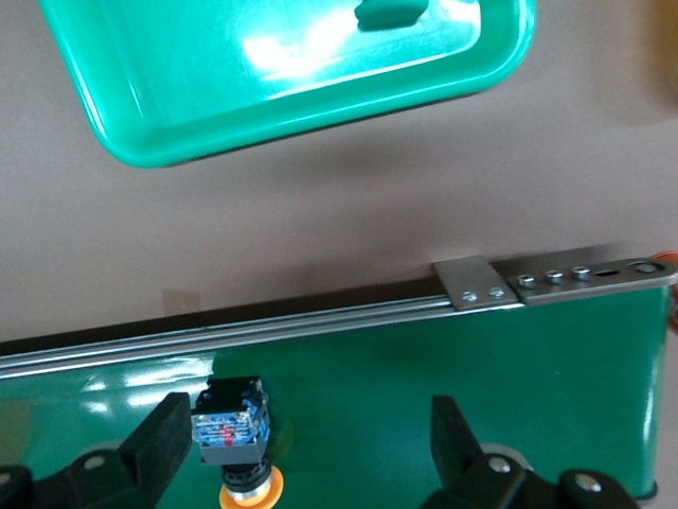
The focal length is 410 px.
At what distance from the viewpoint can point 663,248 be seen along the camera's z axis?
27.1cm

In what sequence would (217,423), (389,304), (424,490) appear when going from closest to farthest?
(217,423) → (389,304) → (424,490)

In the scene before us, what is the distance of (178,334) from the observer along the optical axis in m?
0.263

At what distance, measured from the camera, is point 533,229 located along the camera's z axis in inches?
10.68

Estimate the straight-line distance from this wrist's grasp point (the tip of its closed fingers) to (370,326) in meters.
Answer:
0.071

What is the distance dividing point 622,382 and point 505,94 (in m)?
0.179

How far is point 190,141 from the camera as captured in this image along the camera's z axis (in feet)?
0.797

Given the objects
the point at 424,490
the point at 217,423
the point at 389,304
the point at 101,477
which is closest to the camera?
the point at 101,477

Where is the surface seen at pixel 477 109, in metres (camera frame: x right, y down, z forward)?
(0.082, -0.089, 0.247)

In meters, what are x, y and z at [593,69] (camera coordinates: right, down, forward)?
(0.146, -0.108, 0.235)

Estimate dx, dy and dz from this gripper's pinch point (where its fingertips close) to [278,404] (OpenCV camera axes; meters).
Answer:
(-0.028, 0.030, 0.083)

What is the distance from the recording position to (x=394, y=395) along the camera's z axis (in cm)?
23.9

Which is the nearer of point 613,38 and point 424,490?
point 613,38

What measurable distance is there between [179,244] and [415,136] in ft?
0.583

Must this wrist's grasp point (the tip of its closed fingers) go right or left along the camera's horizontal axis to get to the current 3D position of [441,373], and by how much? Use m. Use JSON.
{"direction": "right", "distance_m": 0.067}

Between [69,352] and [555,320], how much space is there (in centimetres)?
29.9

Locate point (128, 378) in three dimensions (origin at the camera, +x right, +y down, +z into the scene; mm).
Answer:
(-129, 74, 247)

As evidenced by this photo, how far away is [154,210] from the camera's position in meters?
0.282

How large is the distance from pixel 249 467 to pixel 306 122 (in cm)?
20.1

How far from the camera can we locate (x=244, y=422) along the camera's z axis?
21.7cm

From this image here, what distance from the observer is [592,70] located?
235 mm

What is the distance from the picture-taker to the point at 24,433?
0.268 m

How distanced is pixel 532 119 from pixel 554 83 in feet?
0.074

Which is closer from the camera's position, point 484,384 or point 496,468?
point 496,468

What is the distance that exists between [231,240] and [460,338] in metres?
0.165

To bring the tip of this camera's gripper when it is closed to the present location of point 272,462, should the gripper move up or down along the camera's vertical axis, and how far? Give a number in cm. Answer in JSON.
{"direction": "down", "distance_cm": 7.4}

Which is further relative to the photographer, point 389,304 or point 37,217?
point 37,217
